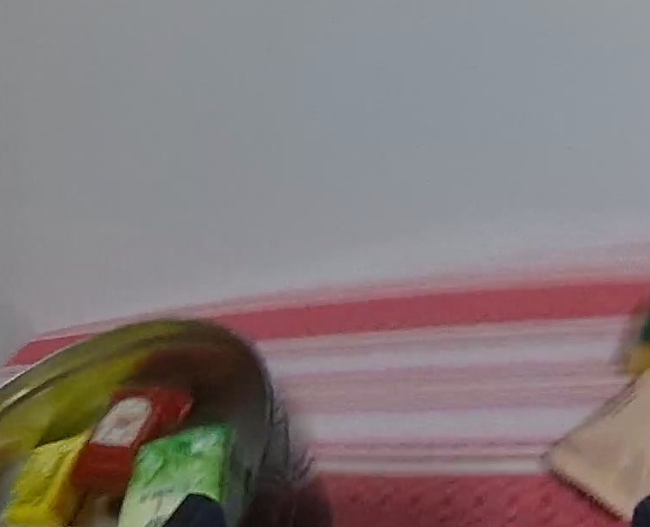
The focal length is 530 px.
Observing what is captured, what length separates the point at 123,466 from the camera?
246 mm

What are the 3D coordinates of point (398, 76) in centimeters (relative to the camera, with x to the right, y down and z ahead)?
(4.5, -12.9, 34.4)

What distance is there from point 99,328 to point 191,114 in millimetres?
278

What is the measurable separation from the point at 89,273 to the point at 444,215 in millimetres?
369

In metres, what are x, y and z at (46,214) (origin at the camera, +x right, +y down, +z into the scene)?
(-0.299, -0.063, 0.509)

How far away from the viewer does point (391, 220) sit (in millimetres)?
394

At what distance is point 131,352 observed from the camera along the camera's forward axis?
291mm

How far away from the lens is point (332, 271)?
429 mm

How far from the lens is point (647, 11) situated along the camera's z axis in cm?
26.6

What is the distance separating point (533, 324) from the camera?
1.025 ft

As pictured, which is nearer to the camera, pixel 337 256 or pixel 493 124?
pixel 493 124

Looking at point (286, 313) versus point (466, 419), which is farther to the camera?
point (286, 313)

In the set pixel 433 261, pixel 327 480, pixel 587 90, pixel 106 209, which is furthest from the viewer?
pixel 106 209

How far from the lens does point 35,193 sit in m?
0.502

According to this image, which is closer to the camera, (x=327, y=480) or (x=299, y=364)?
(x=327, y=480)

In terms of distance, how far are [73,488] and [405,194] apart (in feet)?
0.962

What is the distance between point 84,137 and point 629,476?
0.492m

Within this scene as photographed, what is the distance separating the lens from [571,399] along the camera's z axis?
0.797 ft

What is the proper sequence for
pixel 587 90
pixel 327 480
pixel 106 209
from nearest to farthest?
pixel 327 480 < pixel 587 90 < pixel 106 209

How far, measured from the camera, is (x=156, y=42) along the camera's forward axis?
0.388 meters

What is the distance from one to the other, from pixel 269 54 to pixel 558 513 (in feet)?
1.127

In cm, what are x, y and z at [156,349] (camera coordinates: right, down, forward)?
(-9.6, 4.4, 28.4)

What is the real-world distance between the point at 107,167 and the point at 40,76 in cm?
12.5
